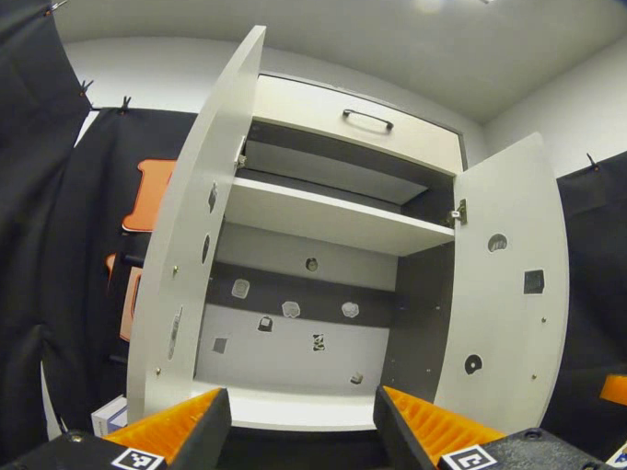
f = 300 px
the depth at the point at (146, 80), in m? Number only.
1.495
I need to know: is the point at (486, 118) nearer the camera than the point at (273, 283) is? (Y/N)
N
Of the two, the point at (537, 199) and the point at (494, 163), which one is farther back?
point at (494, 163)
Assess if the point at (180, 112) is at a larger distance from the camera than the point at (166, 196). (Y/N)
Y
